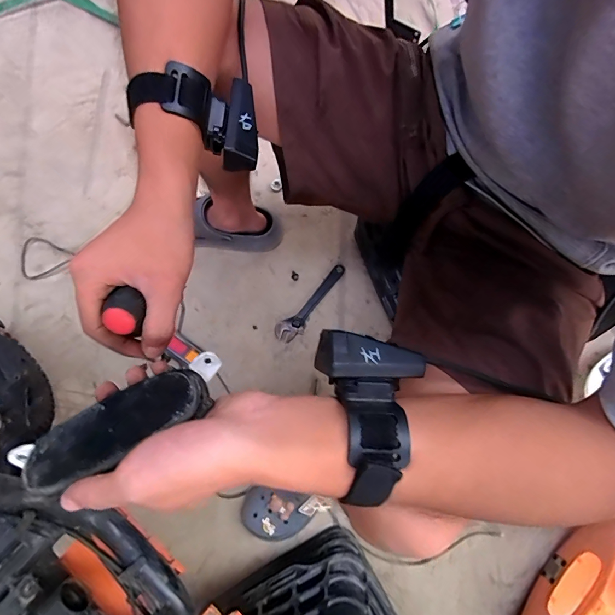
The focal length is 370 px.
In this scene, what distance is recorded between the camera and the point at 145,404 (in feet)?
0.81

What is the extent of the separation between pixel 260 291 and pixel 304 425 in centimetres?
54.2

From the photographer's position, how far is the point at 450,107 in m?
0.38

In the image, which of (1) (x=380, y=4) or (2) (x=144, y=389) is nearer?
(2) (x=144, y=389)

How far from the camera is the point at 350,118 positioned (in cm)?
37.0

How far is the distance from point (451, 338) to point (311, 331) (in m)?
0.42

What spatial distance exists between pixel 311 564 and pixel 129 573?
279 mm

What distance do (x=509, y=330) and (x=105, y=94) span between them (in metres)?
0.94

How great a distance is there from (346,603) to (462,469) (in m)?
0.41

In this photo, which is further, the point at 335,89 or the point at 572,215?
the point at 335,89

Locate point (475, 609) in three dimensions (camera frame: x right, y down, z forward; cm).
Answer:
(29.1, 52.4, 63.7)

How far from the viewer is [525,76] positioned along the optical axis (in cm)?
25.0

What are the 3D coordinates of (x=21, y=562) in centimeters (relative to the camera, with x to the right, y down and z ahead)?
(-30.2, 26.8, 38.7)

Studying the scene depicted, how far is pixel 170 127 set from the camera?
0.26 metres

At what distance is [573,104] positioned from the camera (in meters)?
0.22

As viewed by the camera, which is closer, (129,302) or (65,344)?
(129,302)

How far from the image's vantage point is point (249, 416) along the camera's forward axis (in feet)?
0.72

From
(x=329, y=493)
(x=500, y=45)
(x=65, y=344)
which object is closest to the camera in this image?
(x=329, y=493)

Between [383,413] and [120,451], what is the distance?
16.5 cm

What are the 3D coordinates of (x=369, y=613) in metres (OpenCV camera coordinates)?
(0.082, 0.404, 0.485)

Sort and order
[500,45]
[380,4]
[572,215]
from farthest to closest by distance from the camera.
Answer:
[380,4] → [572,215] → [500,45]

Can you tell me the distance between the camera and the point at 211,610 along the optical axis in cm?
44.9

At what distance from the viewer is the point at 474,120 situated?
0.36 metres
